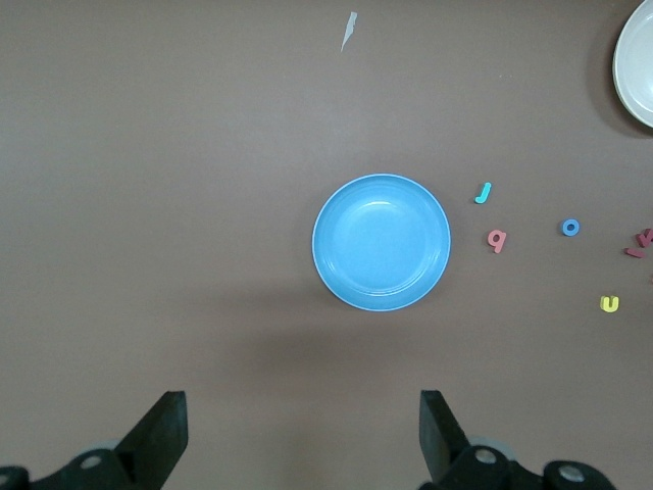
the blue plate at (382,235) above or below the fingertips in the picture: above
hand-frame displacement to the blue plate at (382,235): right by 9 cm / up by 5 cm / forward by 43 cm
